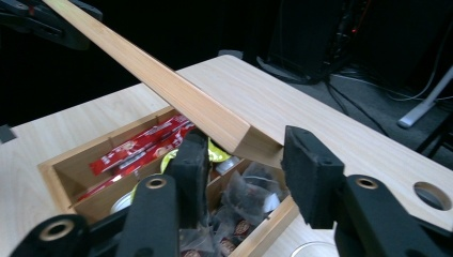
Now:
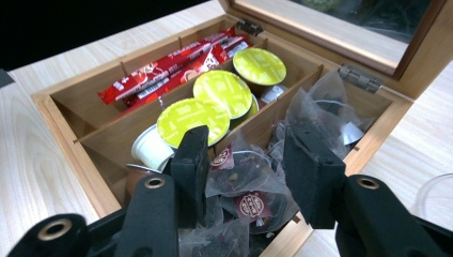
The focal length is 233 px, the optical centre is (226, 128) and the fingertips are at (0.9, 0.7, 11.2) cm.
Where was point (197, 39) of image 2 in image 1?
[170, 116]
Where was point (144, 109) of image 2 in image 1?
[123, 180]
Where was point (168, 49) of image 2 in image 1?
[147, 126]
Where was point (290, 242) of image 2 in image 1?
out of view
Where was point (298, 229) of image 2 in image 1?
out of view
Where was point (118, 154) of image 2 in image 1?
[100, 213]
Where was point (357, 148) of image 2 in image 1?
[269, 218]
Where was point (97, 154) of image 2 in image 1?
[85, 214]
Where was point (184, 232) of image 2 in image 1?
out of view
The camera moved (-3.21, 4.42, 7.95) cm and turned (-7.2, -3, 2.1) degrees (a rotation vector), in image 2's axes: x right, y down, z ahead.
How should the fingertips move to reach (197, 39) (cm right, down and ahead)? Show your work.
In image 1: (170, 116)
Lens distortion: small
Corrected for the turn = (170, 116) rotated by (7.2, 3, -2.1) degrees = (181, 88)
Parallax in y = 88 − 39 = 49 px
Pixels from centre = 88 − 128 = -40 px
Depth = (focal length × move down − pixels from centre × move ahead) ÷ parallax = (233 × 4.42 − (-40) × 7.95) ÷ 49 = (1029.86 − (-318)) ÷ 49 = 1347.86 ÷ 49 = 27.5 cm
Right of the camera = (x − centre x) × depth ÷ focal length = (197 − 226) × 27.5 ÷ 233 = -3.4 cm
Down from the camera = (y − centre y) × depth ÷ focal length = (39 − 128) × 27.5 ÷ 233 = -10.5 cm
Offset = (right, down, depth) − fingertips = (-3.4, -10.5, 27.5) − (0.9, 0.7, 11.2) = (-4.3, -11.2, 16.3) cm
Is that point where the fingertips would close? no
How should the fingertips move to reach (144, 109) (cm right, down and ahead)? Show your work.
In image 1: (123, 180)
Lens distortion: small
Corrected for the turn = (123, 180) rotated by (7.2, 3, -2.1) degrees = (141, 153)
Parallax in y = 153 − 109 = 44 px
Pixels from centre = 153 − 128 = 25 px
Depth = (focal length × move down − pixels from centre × move ahead) ÷ parallax = (233 × 4.42 − 25 × 7.95) ÷ 44 = (1029.86 − 198.75) ÷ 44 = 831.11 ÷ 44 = 18.9 cm
Right of the camera = (x − centre x) × depth ÷ focal length = (144 − 226) × 18.9 ÷ 233 = -6.7 cm
Down from the camera = (y − centre y) × depth ÷ focal length = (109 − 128) × 18.9 ÷ 233 = -1.5 cm
Offset = (right, down, depth) − fingertips = (-6.7, -1.5, 18.9) − (0.9, 0.7, 11.2) = (-7.6, -2.2, 7.7) cm
Is that point where the fingertips would close? no
